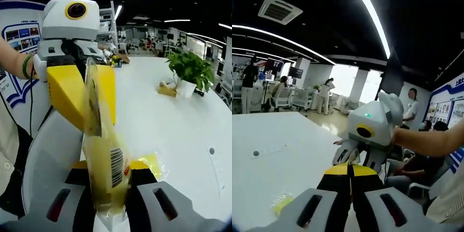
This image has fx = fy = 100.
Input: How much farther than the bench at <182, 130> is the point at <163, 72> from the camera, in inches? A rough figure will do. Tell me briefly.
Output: The point at <163, 72> sits 21 in further back.
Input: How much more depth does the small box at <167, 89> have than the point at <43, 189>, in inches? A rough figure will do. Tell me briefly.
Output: 16 in behind.
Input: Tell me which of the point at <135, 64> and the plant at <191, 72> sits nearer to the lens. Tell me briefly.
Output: The plant at <191, 72> is in front.
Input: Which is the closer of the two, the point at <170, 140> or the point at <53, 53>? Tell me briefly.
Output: Pretty sure it's the point at <53, 53>.
